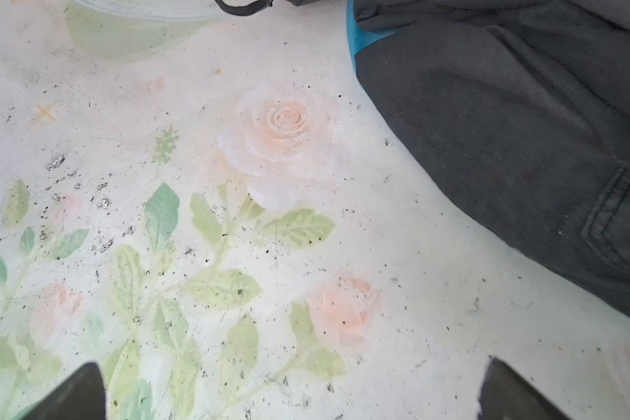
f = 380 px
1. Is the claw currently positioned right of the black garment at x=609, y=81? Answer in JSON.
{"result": false}
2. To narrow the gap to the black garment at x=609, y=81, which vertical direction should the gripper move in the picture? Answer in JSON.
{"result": "up"}
